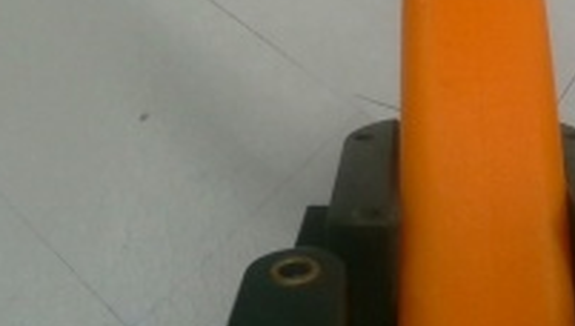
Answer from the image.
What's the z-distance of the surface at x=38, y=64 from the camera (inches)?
9 inches.
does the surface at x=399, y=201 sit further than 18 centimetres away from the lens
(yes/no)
No.
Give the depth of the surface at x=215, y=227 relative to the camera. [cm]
19 centimetres.
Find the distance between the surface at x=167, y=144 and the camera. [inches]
8 inches.
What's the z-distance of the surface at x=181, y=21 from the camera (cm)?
23 centimetres.
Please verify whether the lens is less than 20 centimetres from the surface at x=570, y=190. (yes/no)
Yes.
